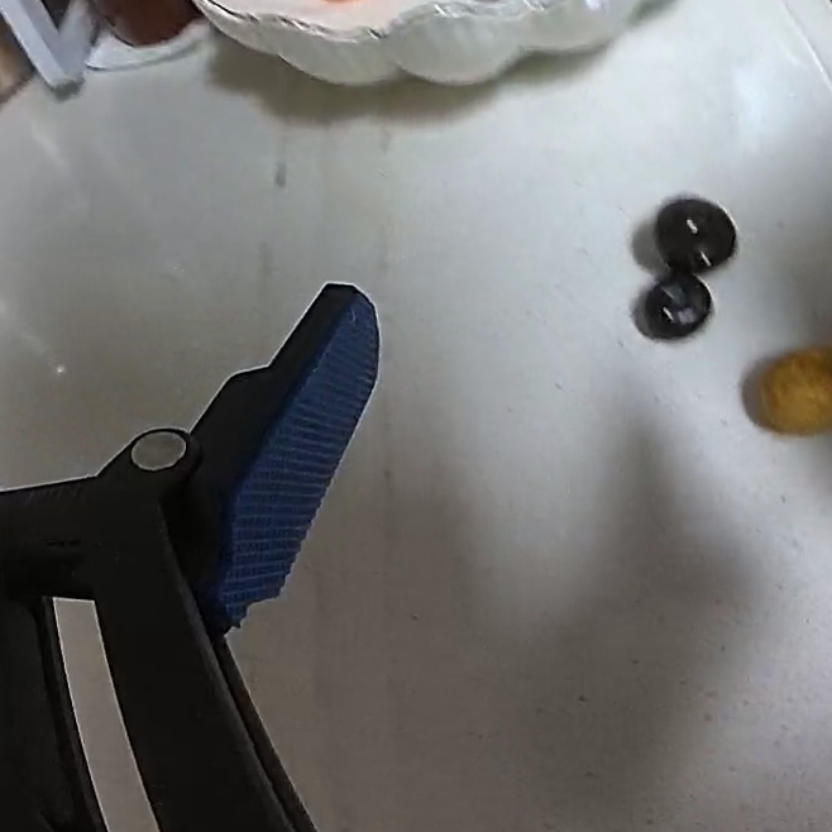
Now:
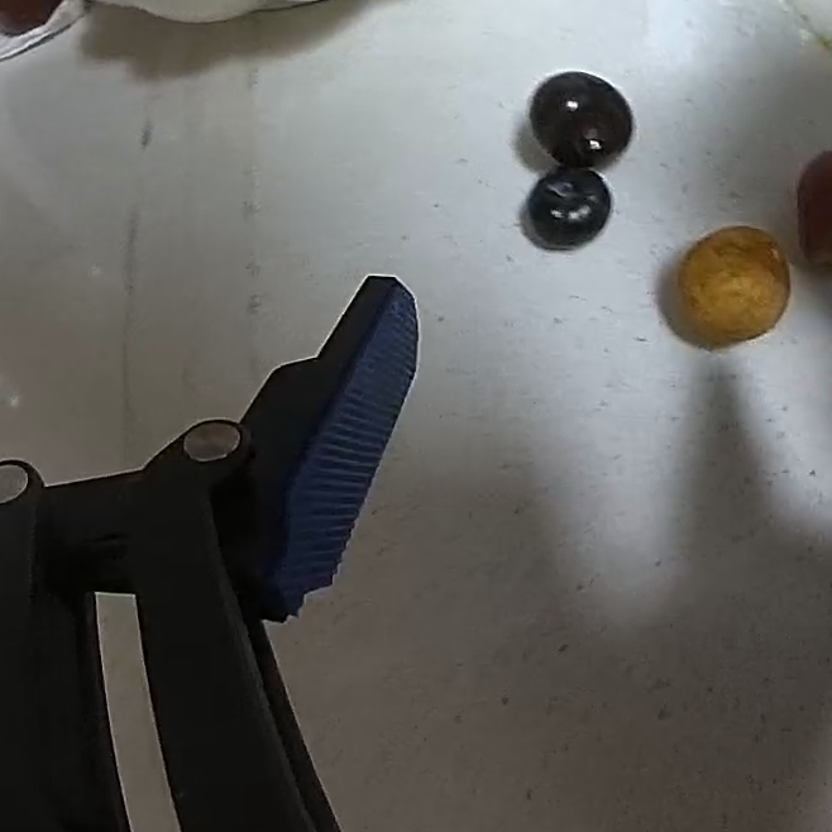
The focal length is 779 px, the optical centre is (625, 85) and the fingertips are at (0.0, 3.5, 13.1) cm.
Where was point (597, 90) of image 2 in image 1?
[713, 215]
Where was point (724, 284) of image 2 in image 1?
[801, 390]
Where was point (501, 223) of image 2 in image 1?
[615, 311]
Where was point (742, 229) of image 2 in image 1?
[821, 348]
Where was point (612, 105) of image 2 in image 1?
[723, 228]
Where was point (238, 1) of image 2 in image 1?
[382, 73]
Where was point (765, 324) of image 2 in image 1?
[829, 425]
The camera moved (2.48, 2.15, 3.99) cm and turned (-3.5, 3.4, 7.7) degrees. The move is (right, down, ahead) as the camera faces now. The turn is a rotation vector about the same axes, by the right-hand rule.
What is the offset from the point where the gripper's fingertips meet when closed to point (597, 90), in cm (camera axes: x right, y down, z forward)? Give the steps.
In image 1: (713, 215)
Lens distortion: small
Without the rotation = (713, 215) rotated by (3.5, -3.4, -7.7) degrees = (679, 156)
Disparity in x = 679 - 597 = 82 px
Pixels from centre = 679 - 625 = 54 px
Depth = (focal length * move right - pixels from centre * move ahead) / disparity = (779 * 2.48 - 54 * 3.99) / 82 = (1931.92 - 215.46) / 82 = 1716.46 / 82 = 20.9 cm
Right of the camera = (x - centre x) * depth / focal length = (597 - 625) * 20.9 / 779 = -0.8 cm
Down from the camera = (y - centre y) * depth / focal length = (90 - 85) * 20.9 / 779 = 0.1 cm
From the fingertips = (right, down, depth) - fingertips = (-0.8, 0.1, 20.9) - (0.0, 3.5, 13.1) = (-0.8, -3.4, 7.8) cm
Is that point where the fingertips would close? no
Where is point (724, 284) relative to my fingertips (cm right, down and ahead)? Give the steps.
In image 1: (801, 390)
Lens distortion: too large to triangulate
Depth ~ 16.1 cm
Right of the camera = (x - centre x) * depth / focal length = (724 - 625) * 16.1 / 779 = 2.0 cm
Down from the camera = (y - centre y) * depth / focal length = (284 - 85) * 16.1 / 779 = 4.1 cm
From the fingertips = (right, down, depth) - fingertips = (2.0, 4.1, 16.1) - (0.0, 3.5, 13.1) = (2.0, 0.6, 3.0) cm
Is that point where the fingertips would close? no
